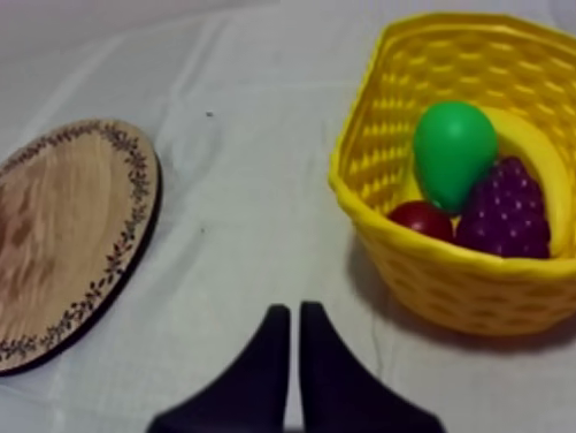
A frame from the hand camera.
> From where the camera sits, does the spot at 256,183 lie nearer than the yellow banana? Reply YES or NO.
NO.
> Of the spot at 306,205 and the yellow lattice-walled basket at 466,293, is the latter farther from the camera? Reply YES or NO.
NO.
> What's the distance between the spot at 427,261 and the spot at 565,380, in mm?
134 mm.
